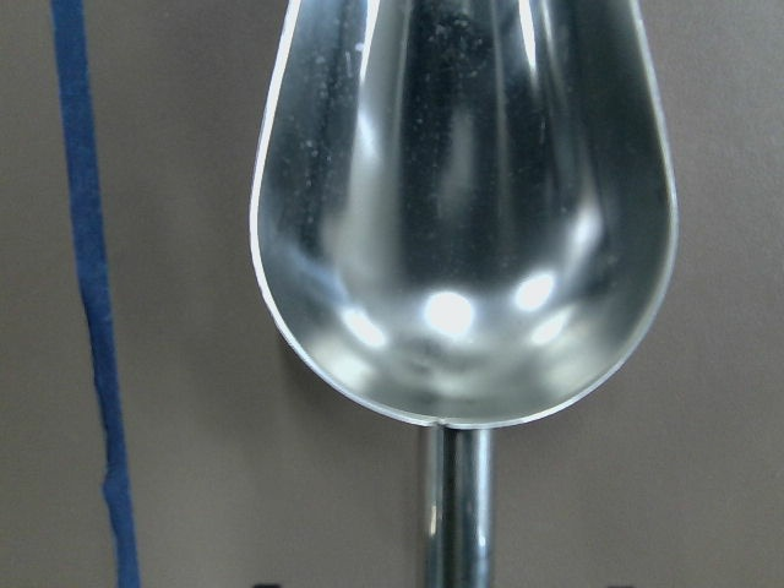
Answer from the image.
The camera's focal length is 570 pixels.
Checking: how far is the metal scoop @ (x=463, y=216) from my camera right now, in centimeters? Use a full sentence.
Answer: By my estimate, the metal scoop @ (x=463, y=216) is 16.4 cm from the camera.
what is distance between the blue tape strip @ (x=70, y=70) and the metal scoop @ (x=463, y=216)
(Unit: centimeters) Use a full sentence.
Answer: In the real scene, the blue tape strip @ (x=70, y=70) and the metal scoop @ (x=463, y=216) are separated by 12.5 cm, point to point.
